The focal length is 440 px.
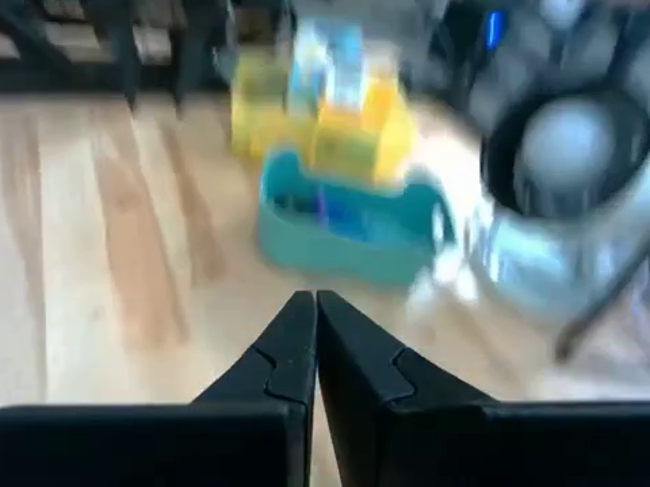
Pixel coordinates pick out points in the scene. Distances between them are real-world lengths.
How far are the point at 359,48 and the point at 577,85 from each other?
22.9 centimetres

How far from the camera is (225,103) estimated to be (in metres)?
0.533

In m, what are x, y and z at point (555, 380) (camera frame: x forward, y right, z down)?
(0.354, 0.175, 0.105)

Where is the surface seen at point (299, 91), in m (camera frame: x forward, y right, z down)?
(0.473, -0.028, -0.165)

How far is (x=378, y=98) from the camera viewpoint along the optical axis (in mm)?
436

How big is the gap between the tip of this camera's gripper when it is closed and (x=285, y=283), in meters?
0.240

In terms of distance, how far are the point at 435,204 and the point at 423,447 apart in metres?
0.352

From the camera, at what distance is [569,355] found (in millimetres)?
374

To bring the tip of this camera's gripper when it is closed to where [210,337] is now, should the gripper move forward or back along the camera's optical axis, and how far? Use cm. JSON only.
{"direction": "forward", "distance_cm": 18.4}

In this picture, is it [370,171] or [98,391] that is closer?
[98,391]

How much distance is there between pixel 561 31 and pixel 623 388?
3.370 m

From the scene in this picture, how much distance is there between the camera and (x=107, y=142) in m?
0.416

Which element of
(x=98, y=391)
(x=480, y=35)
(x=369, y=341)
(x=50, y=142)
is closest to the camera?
(x=369, y=341)

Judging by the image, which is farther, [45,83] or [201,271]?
[45,83]

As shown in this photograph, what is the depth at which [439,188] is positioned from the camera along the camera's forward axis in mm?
384

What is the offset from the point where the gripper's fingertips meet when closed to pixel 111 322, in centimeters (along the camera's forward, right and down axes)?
(17.1, -14.2, 3.5)

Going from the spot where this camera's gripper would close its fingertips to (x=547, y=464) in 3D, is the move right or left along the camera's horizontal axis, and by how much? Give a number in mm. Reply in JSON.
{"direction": "right", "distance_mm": 18}

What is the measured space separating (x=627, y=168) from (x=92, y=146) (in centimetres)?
43.0

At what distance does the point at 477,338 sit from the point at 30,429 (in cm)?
36.6

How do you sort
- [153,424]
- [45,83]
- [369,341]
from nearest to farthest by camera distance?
[153,424]
[369,341]
[45,83]

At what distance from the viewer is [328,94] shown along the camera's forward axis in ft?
1.394

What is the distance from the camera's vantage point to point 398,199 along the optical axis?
0.408 meters

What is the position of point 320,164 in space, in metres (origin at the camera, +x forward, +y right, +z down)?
(0.452, -0.006, -0.081)

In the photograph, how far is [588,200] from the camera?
30.9 centimetres

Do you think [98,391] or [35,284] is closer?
[98,391]

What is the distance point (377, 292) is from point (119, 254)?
8.11 inches

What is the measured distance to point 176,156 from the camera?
0.429m
